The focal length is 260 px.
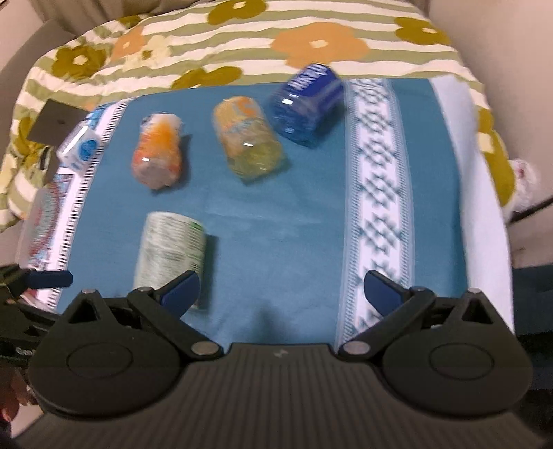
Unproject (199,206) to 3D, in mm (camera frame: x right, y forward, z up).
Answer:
(-92, 285, 10)

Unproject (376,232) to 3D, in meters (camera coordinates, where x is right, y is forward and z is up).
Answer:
(0.097, 0.246, -0.017)

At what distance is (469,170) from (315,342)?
0.234 metres

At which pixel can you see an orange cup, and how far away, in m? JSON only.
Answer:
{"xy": [159, 155], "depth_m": 0.257}

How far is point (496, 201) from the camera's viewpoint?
180 millimetres

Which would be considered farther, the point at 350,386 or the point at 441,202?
the point at 441,202

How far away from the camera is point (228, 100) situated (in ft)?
0.855

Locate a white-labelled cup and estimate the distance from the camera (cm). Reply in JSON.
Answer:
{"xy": [169, 251], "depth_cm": 20.3}

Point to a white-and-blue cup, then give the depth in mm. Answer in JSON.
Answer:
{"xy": [81, 146], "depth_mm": 312}

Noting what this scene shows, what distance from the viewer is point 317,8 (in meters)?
0.704

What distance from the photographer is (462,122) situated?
25.1 cm

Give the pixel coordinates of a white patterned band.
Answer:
[378,193]

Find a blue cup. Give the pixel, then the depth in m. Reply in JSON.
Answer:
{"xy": [305, 104], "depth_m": 0.249}

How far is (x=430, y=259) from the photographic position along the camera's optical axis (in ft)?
0.740

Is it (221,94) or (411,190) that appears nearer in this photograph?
(411,190)

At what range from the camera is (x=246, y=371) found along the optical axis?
50 mm

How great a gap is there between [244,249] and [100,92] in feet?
3.216

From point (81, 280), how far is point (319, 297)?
316mm

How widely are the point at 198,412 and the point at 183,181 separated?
0.296m

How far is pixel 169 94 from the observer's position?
380 mm

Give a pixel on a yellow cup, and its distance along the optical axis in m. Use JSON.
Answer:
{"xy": [247, 142], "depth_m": 0.240}

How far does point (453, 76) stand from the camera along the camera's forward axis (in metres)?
0.287

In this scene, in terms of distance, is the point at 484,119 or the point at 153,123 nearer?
the point at 153,123
